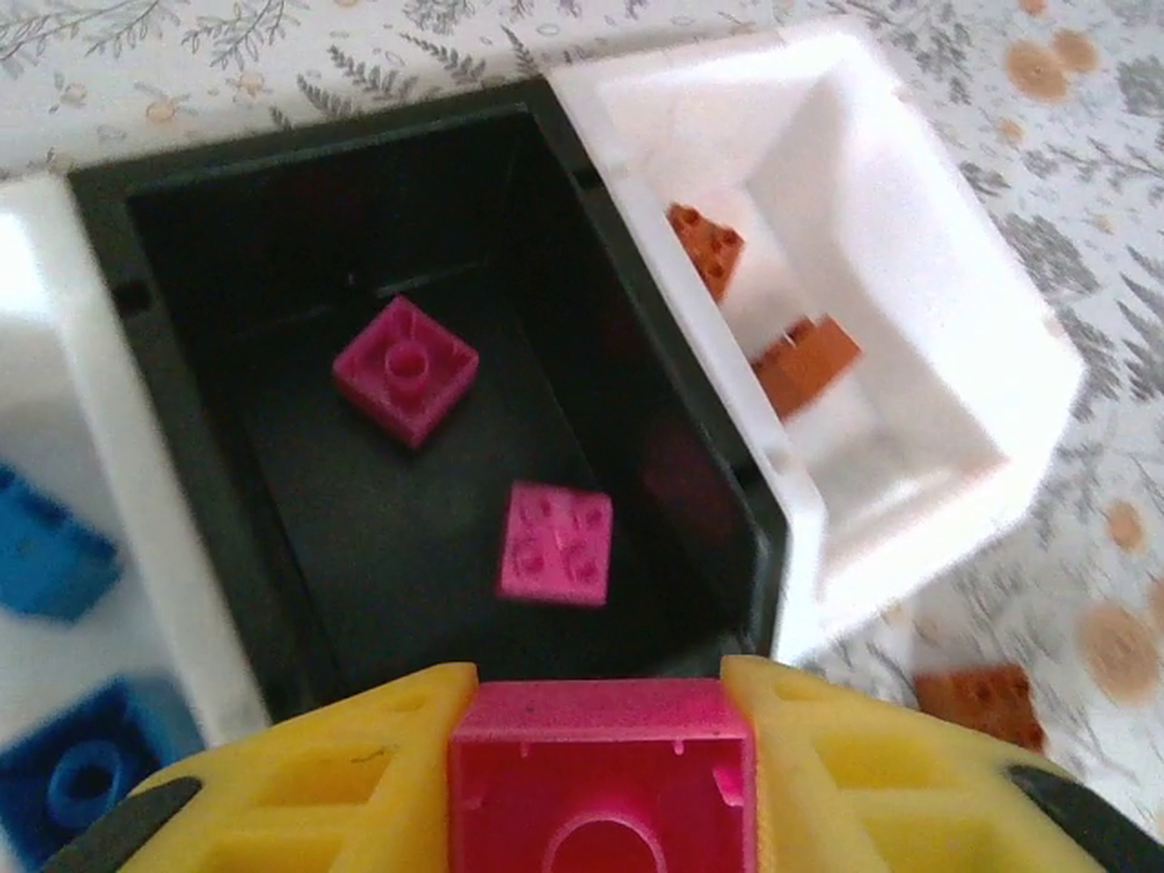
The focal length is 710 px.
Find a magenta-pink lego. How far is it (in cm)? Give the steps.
Position in the image: (406, 371)
Edge pixels: (361, 334), (452, 407)
Apparent size = sqrt((452 - 361)**2 + (407 - 334)**2) = 117 px
Physical size ~ 3.5 cm
Depth = focal length * physical size / apparent size = 710 * 3.5 / 117 = 21.2 cm
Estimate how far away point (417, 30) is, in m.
0.286
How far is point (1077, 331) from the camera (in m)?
0.333
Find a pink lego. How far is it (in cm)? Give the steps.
Position in the image: (555, 559)
Edge pixels: (551, 600), (563, 490)
Apparent size = sqrt((563 - 551)**2 + (600 - 490)**2) = 111 px
Physical size ~ 3.3 cm
Depth = focal length * physical size / apparent size = 710 * 3.3 / 111 = 21.1 cm
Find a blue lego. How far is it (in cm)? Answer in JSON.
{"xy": [59, 564], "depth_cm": 16.9}
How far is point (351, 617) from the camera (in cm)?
21.0
